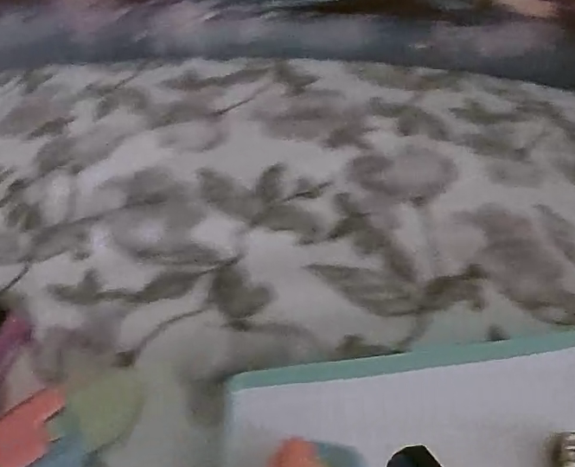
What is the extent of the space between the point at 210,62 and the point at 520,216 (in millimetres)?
252

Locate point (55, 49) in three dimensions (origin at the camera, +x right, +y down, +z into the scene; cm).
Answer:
(-18.4, -15.9, 39.6)

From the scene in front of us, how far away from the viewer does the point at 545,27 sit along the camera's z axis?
0.37 metres

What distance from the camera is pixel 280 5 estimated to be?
1.229 ft

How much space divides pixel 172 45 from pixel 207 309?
23.6 centimetres

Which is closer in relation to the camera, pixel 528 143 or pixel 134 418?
pixel 134 418

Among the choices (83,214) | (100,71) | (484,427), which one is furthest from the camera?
(100,71)

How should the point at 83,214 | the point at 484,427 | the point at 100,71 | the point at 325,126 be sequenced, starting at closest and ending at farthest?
the point at 484,427, the point at 83,214, the point at 325,126, the point at 100,71

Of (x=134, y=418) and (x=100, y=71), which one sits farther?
(x=100, y=71)

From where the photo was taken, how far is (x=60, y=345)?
24.6cm

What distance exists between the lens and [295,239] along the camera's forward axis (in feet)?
0.96

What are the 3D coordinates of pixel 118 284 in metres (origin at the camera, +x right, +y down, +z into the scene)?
(-0.089, 0.026, 0.270)

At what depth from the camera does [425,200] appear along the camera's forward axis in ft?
1.03

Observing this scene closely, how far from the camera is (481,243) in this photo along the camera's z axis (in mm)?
294

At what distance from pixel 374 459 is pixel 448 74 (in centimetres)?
30.0

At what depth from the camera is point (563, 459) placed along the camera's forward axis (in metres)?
0.20

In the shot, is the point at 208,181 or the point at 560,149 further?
the point at 560,149

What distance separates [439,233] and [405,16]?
17.9 centimetres

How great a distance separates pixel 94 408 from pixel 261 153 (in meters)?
0.19

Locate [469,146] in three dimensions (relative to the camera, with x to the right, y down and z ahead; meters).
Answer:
(0.125, -0.060, 0.344)

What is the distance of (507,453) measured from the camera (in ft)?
0.71

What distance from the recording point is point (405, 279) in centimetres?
27.7

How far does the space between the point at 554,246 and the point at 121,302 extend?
0.831 feet
